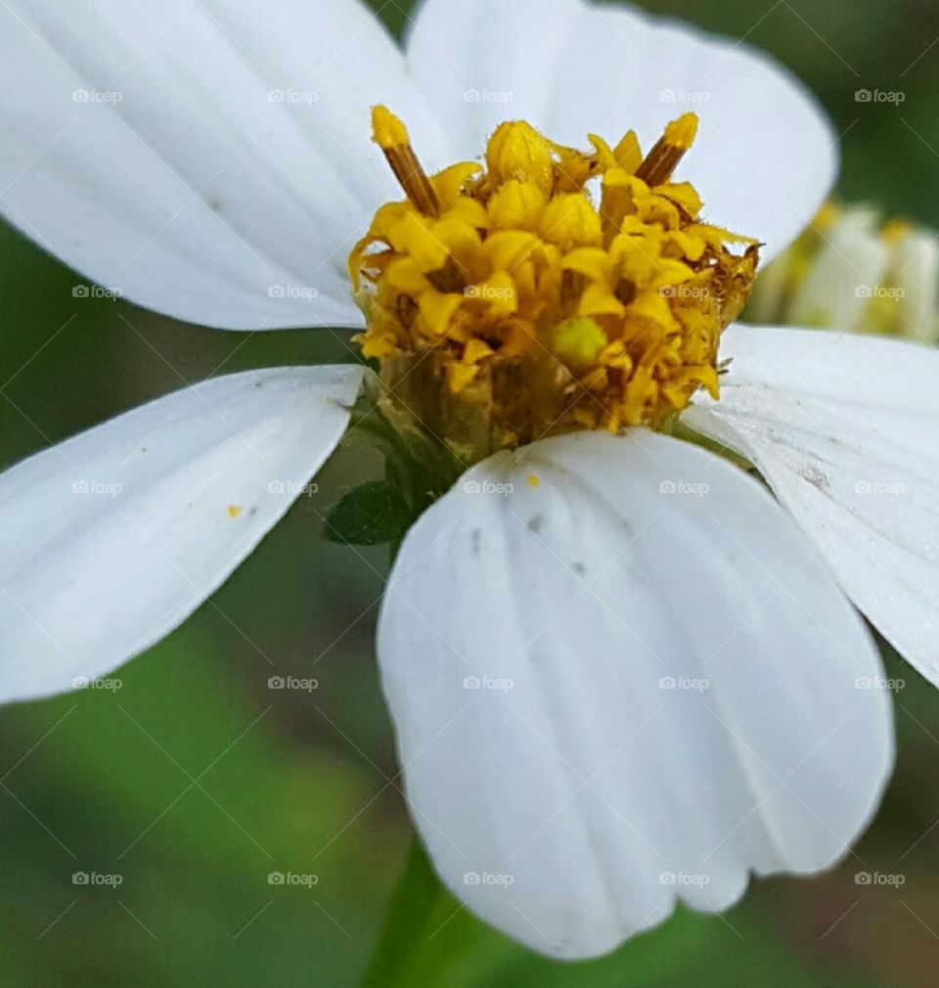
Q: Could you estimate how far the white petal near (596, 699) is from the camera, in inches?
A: 1.6 inches
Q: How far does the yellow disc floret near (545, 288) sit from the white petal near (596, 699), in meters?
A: 0.010 meters
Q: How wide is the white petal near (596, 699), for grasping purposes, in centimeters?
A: 1.0 centimeters
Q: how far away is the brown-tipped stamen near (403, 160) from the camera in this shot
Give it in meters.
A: 0.048 meters
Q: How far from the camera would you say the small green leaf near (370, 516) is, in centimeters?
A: 4.6 centimeters
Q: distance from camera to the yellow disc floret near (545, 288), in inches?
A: 1.8 inches
